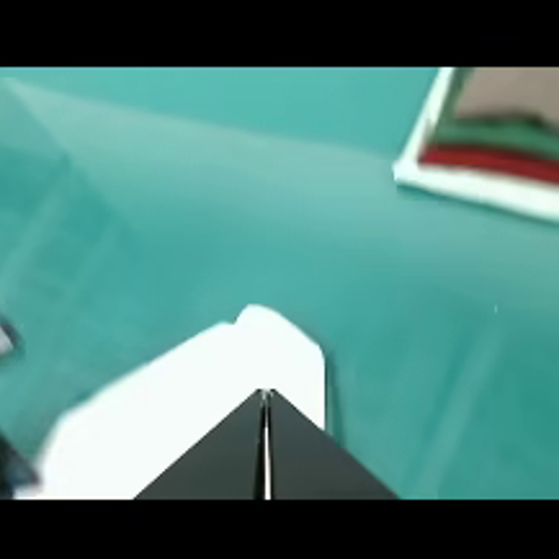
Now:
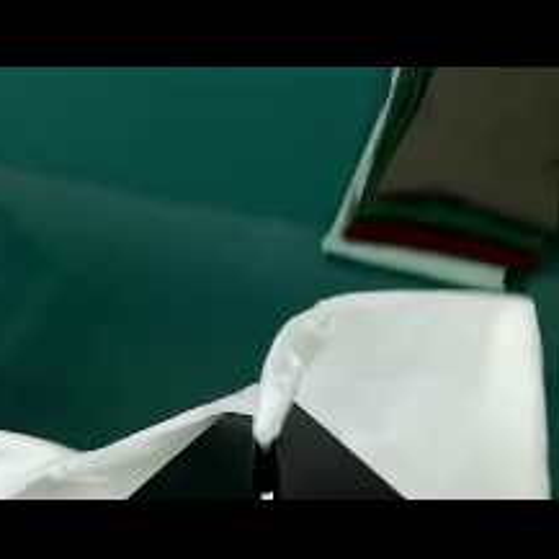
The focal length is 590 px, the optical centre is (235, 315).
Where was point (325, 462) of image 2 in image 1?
on the gripper
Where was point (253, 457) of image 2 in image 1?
on the gripper
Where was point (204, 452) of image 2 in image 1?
on the gripper
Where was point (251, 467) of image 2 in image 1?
on the gripper
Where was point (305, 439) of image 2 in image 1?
on the gripper
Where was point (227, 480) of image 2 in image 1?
on the gripper
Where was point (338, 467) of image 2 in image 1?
on the gripper
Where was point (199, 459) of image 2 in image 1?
on the gripper
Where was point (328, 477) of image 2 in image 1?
on the gripper
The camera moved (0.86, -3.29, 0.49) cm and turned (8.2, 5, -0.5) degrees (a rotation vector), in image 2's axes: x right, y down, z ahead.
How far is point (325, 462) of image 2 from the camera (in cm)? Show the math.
In image 1: it moves with the camera, so can't triangulate
Depth by eye ≈ 11.7 cm
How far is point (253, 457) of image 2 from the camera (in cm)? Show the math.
In image 1: it moves with the camera, so can't triangulate
Depth by eye ≈ 12.2 cm
